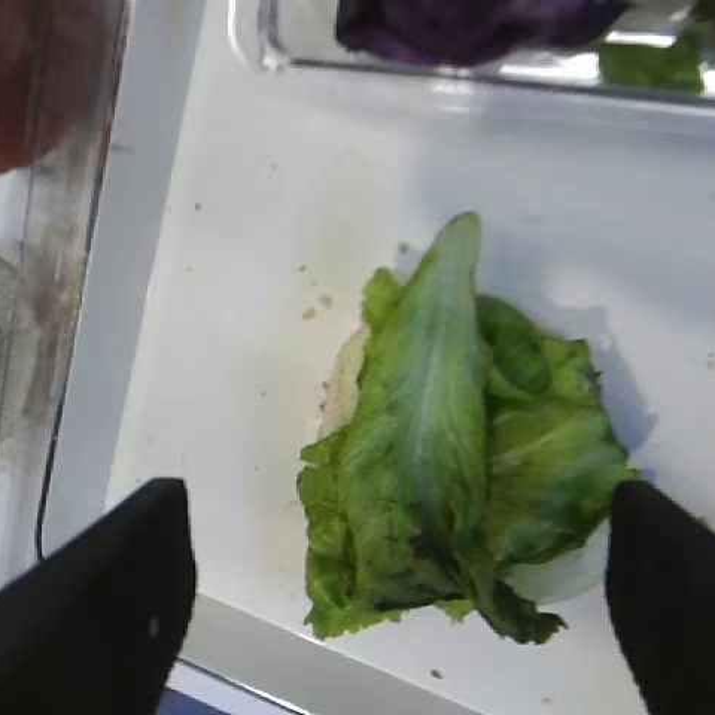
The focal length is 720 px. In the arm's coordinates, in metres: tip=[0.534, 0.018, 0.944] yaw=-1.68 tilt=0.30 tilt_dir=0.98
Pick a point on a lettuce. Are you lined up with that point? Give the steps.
Lettuce: pixel (458, 449)
Going straight down, the gripper lands at: (479, 387)
Gap right in the picture ≈ -0.004 m
Gap up in the picture ≈ -0.017 m
Picture right, in the arm's axes = (cos(yaw), sin(yaw)) = (cos(-1.68), sin(-1.68)) = (-0.109, -0.994)
Picture up, in the arm's axes = (-sin(yaw), cos(yaw)) = (0.994, -0.109)
Move = gap right · picture right + gap up · picture up = -0.004 · (-0.109, -0.994) + (-0.017) · (0.994, -0.109) = (-0.016, 0.006) m
New position = tip + move = (0.534, 0.018) + (-0.016, 0.006) = (0.518, 0.024) m
Distance to move = √((-0.016)² + 0.006²) = 0.017 m
Lined up (within 0.02 m)? 0.017 < 0.02, so yes
